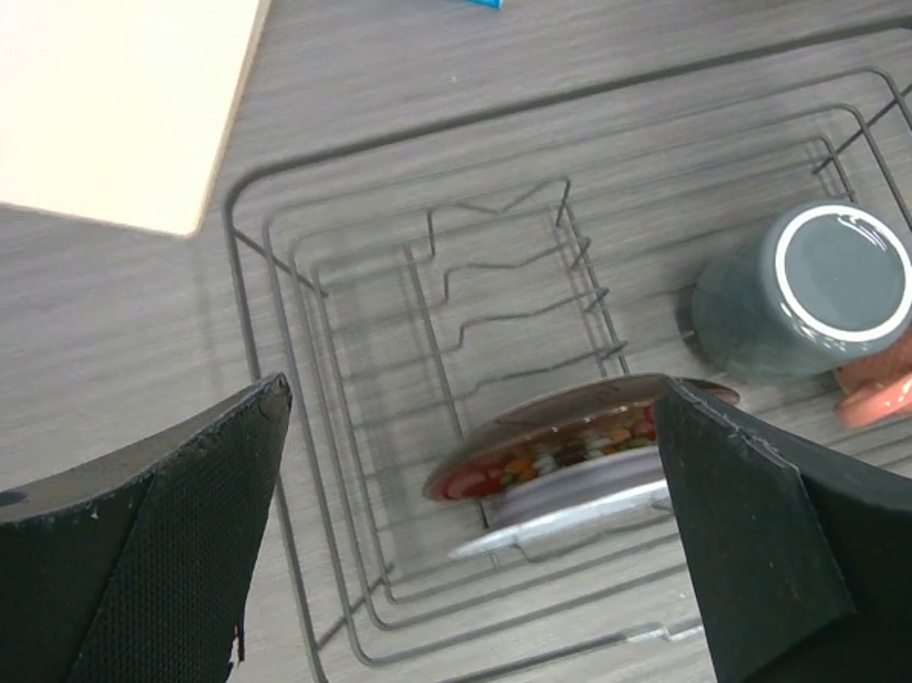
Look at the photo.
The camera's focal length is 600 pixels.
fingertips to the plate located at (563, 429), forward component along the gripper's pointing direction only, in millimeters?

41

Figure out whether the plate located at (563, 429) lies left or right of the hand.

right

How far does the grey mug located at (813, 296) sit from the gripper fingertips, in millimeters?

215

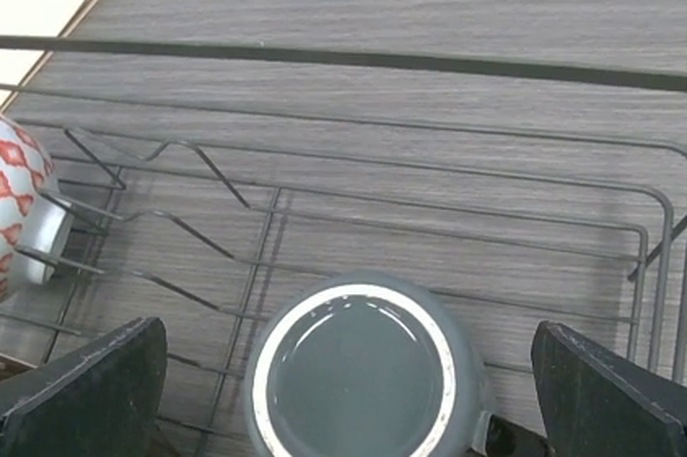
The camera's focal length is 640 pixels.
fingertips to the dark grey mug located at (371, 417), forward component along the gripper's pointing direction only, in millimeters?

14

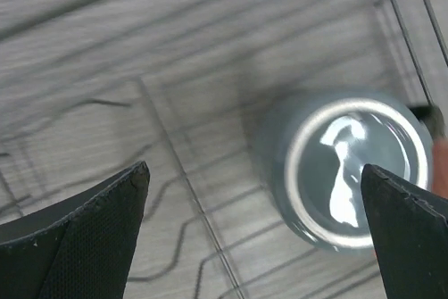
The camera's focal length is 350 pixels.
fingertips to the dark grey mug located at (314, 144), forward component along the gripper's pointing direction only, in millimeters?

18

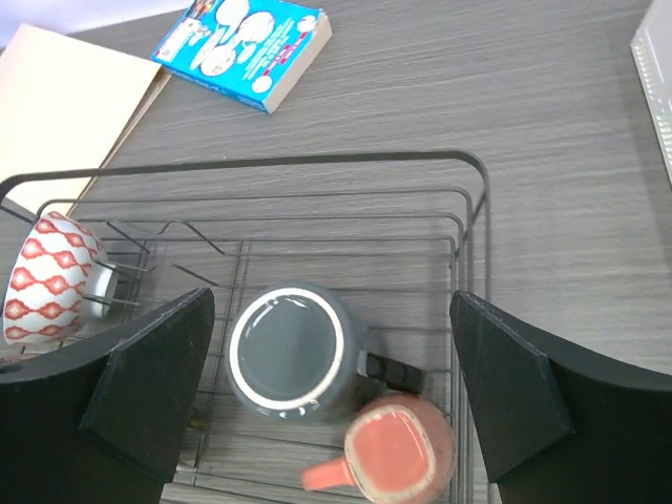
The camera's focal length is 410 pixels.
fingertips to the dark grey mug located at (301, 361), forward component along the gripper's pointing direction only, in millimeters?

21

